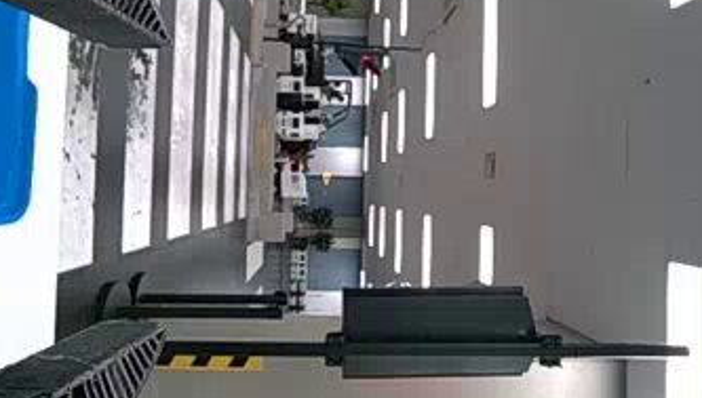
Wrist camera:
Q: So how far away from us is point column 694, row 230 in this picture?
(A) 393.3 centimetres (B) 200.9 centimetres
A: B
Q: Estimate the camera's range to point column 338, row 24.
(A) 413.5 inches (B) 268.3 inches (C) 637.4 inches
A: A
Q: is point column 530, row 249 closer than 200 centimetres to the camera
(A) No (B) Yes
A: A
